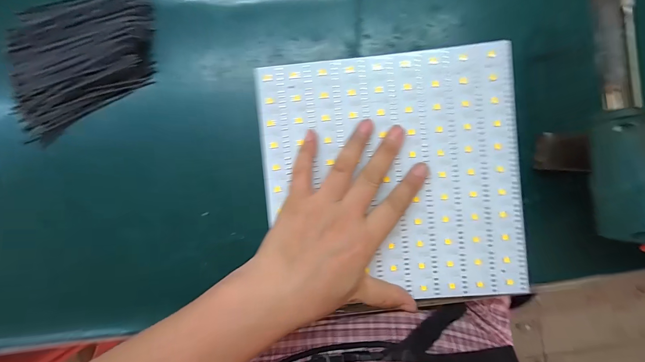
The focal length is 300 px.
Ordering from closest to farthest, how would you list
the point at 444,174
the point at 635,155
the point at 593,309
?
1. the point at 635,155
2. the point at 444,174
3. the point at 593,309

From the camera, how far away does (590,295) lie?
1046 mm

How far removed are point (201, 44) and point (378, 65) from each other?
154mm

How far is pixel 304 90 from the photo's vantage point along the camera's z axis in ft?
0.848

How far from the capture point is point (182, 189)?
34.4 centimetres

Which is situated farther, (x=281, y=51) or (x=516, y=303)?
(x=516, y=303)

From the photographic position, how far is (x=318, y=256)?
21.7 centimetres

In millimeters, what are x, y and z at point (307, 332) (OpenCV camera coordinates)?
(-16, 161, 317)

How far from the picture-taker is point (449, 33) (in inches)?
10.05

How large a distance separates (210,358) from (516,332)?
123.9 cm

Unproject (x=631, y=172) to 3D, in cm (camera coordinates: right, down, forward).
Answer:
(19.3, -0.5, 18.6)

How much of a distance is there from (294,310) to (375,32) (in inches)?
9.12

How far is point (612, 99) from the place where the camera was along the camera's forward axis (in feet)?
0.638

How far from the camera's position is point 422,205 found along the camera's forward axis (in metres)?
0.258

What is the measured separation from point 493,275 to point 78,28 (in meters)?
0.408

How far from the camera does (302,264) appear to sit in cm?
21.3

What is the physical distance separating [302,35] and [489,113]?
17.2 centimetres

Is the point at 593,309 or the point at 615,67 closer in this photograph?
the point at 615,67

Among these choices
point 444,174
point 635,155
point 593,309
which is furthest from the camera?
point 593,309

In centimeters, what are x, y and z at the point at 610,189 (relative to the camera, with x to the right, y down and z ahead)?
(19.1, 0.6, 19.7)

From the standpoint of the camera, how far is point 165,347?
209 mm

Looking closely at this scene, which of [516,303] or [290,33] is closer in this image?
[290,33]

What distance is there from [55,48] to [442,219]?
357 millimetres
